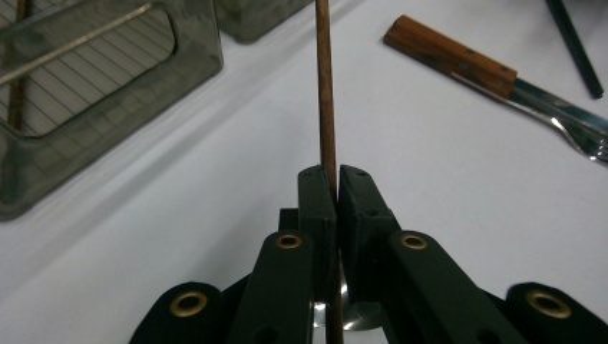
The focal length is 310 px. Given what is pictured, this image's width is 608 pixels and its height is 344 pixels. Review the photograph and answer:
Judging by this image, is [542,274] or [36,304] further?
[542,274]

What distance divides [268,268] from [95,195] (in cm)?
14.1

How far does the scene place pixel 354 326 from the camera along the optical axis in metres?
0.122

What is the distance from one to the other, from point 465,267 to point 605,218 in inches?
3.87

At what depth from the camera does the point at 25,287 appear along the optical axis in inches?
5.38

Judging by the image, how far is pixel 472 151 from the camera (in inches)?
7.77

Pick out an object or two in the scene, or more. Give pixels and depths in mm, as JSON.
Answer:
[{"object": "long spoon", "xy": [326, 92], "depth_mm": 119}]

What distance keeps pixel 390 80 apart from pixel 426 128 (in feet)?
0.148

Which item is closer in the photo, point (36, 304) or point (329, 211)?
point (329, 211)

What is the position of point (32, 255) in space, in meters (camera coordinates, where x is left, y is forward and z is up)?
(0.126, 0.143, -0.039)

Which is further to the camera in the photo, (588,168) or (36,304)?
(588,168)

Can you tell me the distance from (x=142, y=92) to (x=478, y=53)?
0.756ft

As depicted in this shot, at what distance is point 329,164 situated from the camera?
0.357ft

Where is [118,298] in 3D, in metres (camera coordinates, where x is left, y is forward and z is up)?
(0.083, 0.137, -0.056)

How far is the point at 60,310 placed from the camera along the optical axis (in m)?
0.133

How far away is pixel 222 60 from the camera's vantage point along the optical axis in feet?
0.685

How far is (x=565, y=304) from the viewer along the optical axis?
0.056m

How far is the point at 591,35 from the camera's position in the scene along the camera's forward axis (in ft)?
0.900
